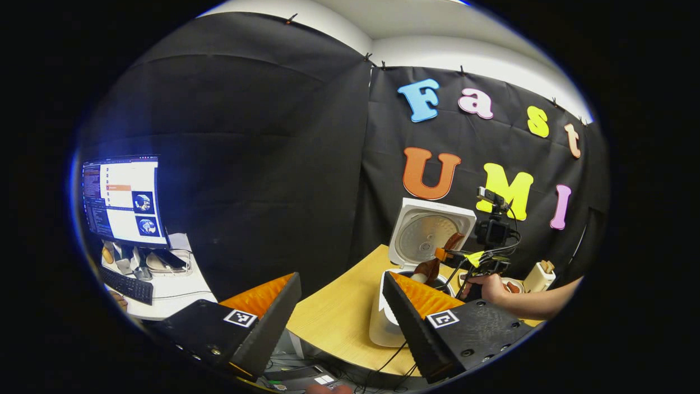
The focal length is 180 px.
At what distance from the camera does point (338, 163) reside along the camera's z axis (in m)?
0.874

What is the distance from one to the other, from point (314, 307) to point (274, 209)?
0.449 metres

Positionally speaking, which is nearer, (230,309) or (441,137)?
(230,309)

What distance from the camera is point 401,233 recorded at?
0.446 m

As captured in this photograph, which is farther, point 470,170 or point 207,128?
point 470,170

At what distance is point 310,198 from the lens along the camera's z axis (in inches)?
31.30

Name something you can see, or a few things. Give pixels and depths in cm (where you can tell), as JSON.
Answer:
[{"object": "desk", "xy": [338, 319], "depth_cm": 36.9}, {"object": "chopstick holder", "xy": [539, 275]}, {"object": "wooden spoon", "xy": [429, 268]}, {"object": "keyboard", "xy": [125, 286]}, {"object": "rice cooker", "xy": [383, 323], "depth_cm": 25.0}, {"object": "monitor", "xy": [123, 201]}]

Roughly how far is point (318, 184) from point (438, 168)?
624mm

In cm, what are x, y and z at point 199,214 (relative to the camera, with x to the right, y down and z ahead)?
(-51.9, 7.0, 45.1)

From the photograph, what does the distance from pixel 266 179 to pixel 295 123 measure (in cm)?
28.4

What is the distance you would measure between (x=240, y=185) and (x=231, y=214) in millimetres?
128

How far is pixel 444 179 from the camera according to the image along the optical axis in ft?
2.762

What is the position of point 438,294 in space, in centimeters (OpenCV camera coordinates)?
(6.2, 7.7, 9.6)

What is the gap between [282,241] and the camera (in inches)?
28.60

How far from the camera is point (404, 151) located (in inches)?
36.65

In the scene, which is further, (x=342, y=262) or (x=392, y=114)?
(x=342, y=262)

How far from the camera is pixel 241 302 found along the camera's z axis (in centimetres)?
7.9

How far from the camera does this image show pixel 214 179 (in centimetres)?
47.5
